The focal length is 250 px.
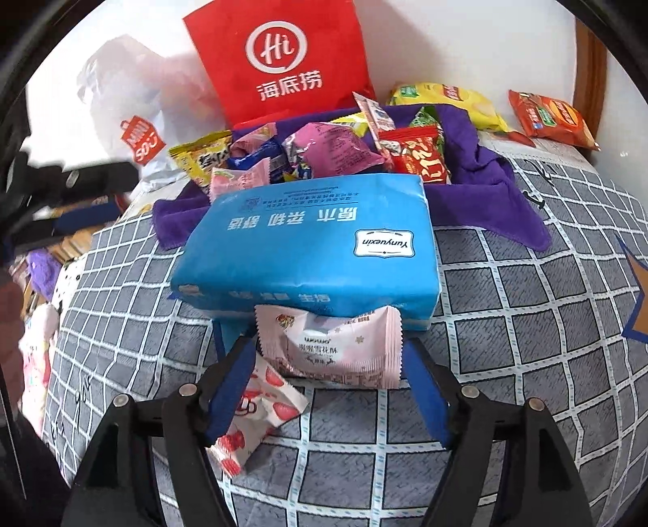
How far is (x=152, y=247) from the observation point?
248 mm

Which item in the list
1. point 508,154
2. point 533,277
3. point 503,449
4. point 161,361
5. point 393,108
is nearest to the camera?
point 503,449

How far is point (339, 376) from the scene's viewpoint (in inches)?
4.87

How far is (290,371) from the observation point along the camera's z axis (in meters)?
0.134

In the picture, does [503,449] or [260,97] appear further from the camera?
[260,97]

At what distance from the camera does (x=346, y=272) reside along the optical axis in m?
0.109

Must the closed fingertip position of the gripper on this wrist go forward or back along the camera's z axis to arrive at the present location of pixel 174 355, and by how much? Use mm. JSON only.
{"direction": "forward", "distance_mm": 35}

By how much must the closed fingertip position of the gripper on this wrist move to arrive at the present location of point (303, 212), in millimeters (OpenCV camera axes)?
(-16, -71, 4)

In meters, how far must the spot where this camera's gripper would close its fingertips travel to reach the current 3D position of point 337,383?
0.026

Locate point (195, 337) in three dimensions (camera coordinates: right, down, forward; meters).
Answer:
(-0.105, 0.048, 0.171)

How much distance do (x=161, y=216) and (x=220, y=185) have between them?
0.078 m

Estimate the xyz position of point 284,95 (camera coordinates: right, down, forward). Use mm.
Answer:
(-65, -259, 285)

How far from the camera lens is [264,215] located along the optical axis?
0.140 meters

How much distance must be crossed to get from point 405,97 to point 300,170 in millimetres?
217

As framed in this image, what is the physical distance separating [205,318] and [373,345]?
0.139m

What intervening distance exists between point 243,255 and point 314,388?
0.279 feet

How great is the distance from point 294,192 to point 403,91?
0.290 meters

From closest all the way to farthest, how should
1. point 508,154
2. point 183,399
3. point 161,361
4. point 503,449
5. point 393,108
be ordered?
point 183,399 → point 503,449 → point 161,361 → point 508,154 → point 393,108

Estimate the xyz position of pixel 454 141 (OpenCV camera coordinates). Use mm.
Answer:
(132, -143, 213)

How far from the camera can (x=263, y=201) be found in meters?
0.148

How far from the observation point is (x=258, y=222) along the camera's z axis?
137 mm

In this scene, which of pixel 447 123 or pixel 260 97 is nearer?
pixel 447 123

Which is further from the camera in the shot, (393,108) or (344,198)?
(393,108)

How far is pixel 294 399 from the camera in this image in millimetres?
122

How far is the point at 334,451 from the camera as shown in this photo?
4.34 inches

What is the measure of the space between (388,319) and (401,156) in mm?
132

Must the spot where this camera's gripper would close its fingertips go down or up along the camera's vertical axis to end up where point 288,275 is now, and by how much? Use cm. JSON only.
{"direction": "up", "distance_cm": 3.7}
